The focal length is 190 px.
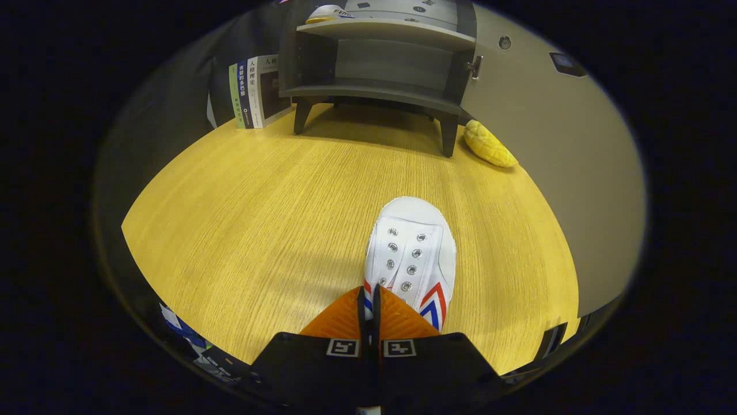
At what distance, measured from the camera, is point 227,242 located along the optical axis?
179mm

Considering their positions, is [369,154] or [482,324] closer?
[482,324]

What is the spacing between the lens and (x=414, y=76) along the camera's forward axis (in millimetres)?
379

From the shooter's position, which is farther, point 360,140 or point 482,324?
point 360,140

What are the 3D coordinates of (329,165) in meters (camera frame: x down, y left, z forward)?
(-0.085, 0.066, 0.268)

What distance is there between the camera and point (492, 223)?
223 millimetres

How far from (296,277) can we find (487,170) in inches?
14.71

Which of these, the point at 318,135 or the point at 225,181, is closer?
the point at 225,181

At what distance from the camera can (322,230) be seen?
0.198m

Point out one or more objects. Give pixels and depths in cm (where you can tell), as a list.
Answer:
- bench (258, 219): 20.2 cm
- shoe cabinet (380, 57)

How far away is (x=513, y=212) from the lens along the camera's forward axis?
0.794 feet

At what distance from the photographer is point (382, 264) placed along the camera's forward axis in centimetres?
14.3

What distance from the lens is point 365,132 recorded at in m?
0.347

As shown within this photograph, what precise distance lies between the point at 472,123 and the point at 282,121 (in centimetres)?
45.0

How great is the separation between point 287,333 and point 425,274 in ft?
0.355

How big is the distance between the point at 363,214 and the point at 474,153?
30.9 centimetres

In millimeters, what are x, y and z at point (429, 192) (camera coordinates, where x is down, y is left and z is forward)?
(-36, -76, 248)

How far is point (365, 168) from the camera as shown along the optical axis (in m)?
0.268
